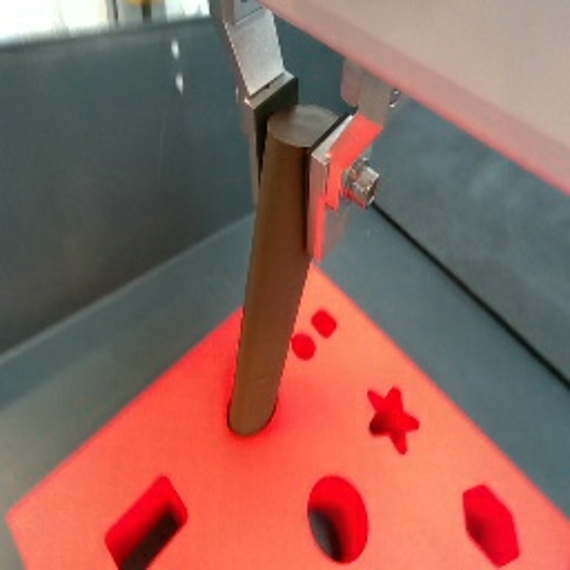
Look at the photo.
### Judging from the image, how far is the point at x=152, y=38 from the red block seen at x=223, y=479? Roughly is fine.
243 mm

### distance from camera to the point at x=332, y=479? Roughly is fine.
Its depth is about 207 mm.

